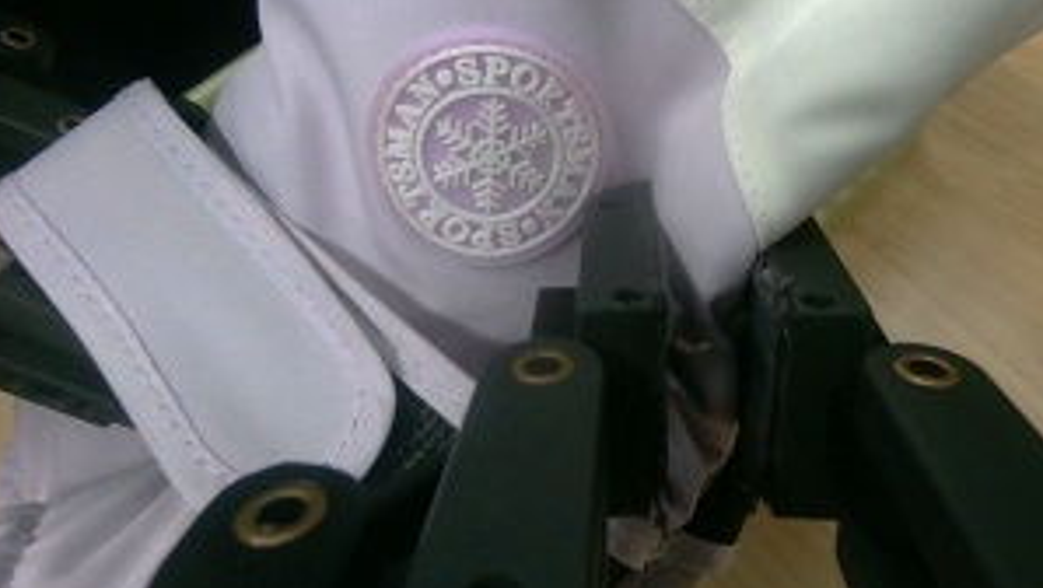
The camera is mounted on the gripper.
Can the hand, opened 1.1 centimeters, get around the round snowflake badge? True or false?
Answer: False.
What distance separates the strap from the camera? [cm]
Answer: About 8.8 centimeters.
